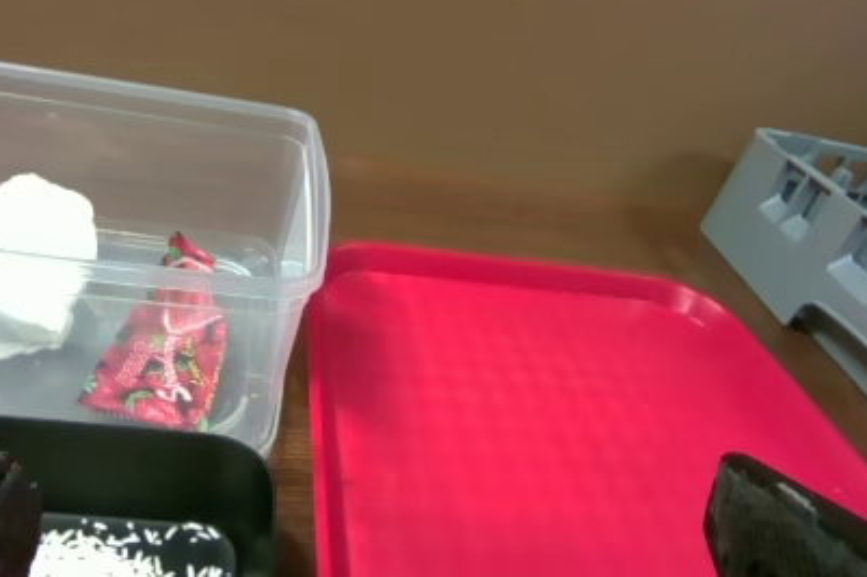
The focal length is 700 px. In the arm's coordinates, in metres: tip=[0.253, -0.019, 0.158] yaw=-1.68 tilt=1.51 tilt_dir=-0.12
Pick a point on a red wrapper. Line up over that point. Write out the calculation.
Red wrapper: pixel (152, 381)
Where the gripper would land: below the image
Error right in the image: about -0.071 m
Error up in the image: about 0.181 m
Image right, in the arm's axes = (cos(yaw), sin(yaw)) = (cos(-1.68), sin(-1.68)) = (-0.109, -0.994)
Image up, in the arm's axes = (-sin(yaw), cos(yaw)) = (0.994, -0.109)
Move = error right * image right + error up * image up = -0.071 * (-0.109, -0.994) + 0.181 * (0.994, -0.109) = (0.188, 0.051) m
New position = tip + move = (0.253, -0.019) + (0.188, 0.051) = (0.441, 0.032) m
Length of the move = sqrt(0.188^2 + 0.051^2) = 0.195 m
Lined up before the move (within 0.02 m)? 0.195 >= 0.02, so no
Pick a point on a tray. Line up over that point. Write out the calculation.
Tray: pixel (537, 392)
Where the gripper would land: below the image
Error right in the image: about 0.128 m
Error up in the image: about 0.234 m
Image right, in the arm's axes = (cos(yaw), sin(yaw)) = (cos(-1.68), sin(-1.68)) = (-0.109, -0.994)
Image up, in the arm's axes = (-sin(yaw), cos(yaw)) = (0.994, -0.109)
Move = error right * image right + error up * image up = 0.128 * (-0.109, -0.994) + 0.234 * (0.994, -0.109) = (0.219, -0.153) m
New position = tip + move = (0.253, -0.019) + (0.219, -0.153) = (0.472, -0.172) m
Length of the move = sqrt(0.219^2 + (-0.153)^2) = 0.267 m
Lined up before the move (within 0.02 m)? 0.267 >= 0.02, so no
